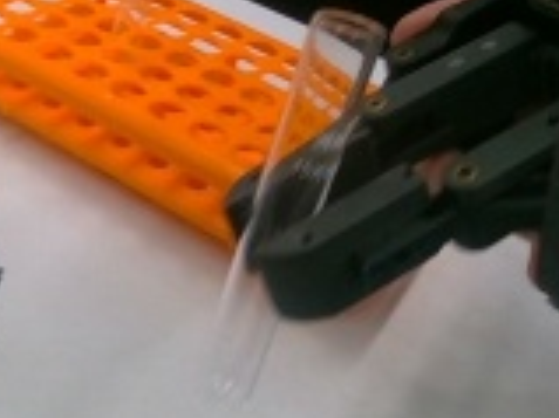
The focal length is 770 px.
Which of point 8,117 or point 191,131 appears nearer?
point 191,131

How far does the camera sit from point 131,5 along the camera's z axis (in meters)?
0.400

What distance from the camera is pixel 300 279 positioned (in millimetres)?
166

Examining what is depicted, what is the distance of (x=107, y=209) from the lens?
0.352 meters

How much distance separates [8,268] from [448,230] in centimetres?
20.4

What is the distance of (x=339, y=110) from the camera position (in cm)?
16.6

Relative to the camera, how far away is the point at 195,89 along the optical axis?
361 mm

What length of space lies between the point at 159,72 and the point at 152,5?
0.075 metres

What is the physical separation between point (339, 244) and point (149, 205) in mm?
210

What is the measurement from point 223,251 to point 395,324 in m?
0.082

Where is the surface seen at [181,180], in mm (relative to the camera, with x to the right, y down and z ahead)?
(-46, -13, 347)

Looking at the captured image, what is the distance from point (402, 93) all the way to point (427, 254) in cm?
4.8

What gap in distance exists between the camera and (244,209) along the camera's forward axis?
0.181 meters

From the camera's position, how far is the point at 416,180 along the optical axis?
16.6 cm

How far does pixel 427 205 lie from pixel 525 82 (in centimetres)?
5.7

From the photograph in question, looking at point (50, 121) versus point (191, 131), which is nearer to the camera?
point (191, 131)

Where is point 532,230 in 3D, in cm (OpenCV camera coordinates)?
(5.3, 0.4, 17.1)

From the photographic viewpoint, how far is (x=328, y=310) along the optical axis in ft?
0.571

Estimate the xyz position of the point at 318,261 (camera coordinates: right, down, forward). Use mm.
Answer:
(8, 11, 165)

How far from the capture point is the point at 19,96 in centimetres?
36.8
